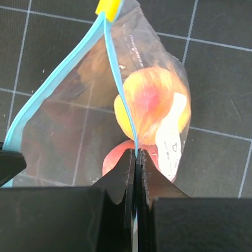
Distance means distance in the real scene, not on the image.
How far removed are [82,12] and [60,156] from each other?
190 millimetres

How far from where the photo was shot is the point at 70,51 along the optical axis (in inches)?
12.03

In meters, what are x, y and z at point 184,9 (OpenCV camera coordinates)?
(0.073, -0.145, 0.283)

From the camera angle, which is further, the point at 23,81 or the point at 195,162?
the point at 23,81

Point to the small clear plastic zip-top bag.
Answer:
(62, 116)

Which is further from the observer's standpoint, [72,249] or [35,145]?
[35,145]

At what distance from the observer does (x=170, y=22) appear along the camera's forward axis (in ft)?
0.937

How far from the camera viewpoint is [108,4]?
0.390 feet

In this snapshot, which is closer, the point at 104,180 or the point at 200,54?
the point at 104,180

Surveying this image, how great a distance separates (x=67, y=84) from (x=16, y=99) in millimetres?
75

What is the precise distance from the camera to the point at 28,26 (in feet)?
1.027

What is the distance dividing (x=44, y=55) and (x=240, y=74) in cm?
25.2

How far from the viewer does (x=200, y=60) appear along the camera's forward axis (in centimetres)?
28.2

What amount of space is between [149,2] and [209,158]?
211 mm

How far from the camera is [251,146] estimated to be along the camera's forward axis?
27.6 cm

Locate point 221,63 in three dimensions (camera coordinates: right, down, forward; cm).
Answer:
(11.8, -7.7, 27.8)

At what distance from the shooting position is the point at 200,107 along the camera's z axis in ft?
0.931

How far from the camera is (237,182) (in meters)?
0.280
